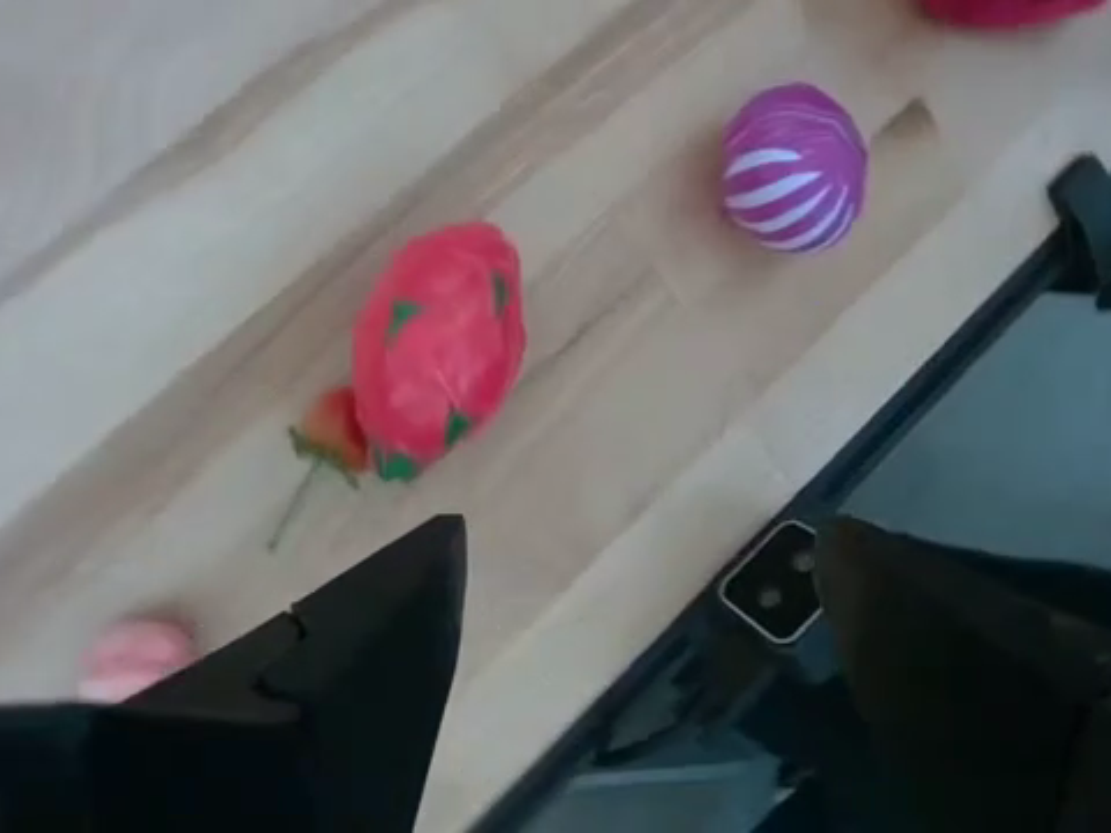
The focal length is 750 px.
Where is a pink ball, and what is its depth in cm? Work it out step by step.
Pixel: (792, 139)
Opposite edges: (796, 84), (796, 251)
Span in the image = 251 - 84 = 167 px
Real span ~ 5.1 cm
Depth = focal length * real span / span in the image = 750 * 5.1 / 167 = 22.9 cm
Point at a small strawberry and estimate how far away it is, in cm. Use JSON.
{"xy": [329, 440], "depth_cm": 22.2}
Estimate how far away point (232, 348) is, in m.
0.22
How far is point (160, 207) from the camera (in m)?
0.21
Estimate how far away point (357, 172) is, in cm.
22.3
